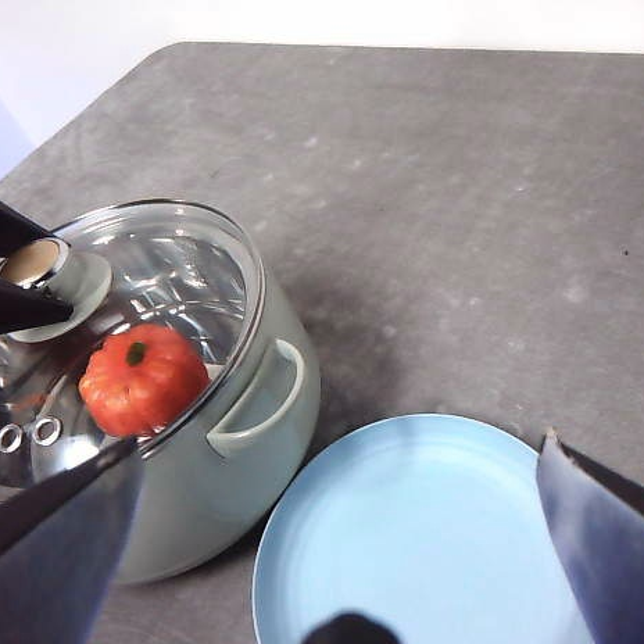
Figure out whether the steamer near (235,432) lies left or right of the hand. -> left
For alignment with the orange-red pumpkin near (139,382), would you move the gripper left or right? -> left
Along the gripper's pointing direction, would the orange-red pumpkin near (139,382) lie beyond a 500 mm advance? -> no
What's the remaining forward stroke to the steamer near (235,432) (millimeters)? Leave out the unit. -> 188
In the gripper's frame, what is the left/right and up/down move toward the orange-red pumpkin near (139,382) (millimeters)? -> left: 129 / down: 103
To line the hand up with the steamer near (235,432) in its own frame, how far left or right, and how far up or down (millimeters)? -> left: 59 / down: 106
